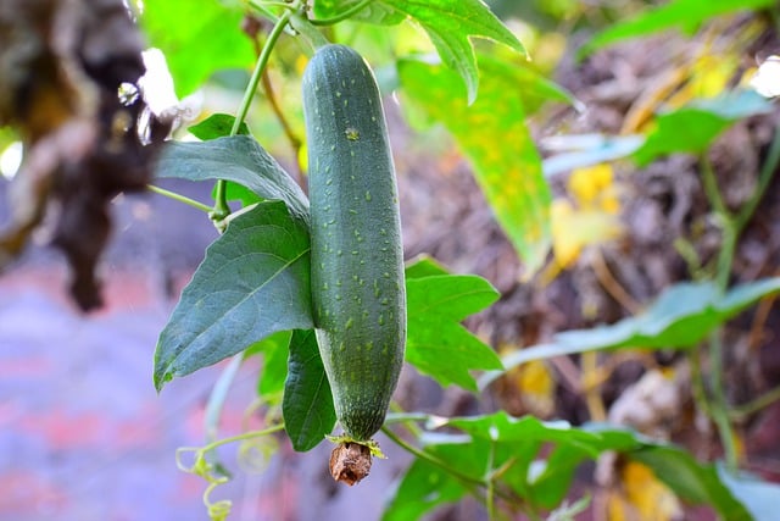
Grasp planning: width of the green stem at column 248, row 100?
0.2 in
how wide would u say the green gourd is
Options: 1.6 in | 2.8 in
1.6 in
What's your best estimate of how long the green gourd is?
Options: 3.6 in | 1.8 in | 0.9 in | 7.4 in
7.4 in
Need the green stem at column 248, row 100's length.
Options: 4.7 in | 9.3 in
4.7 in
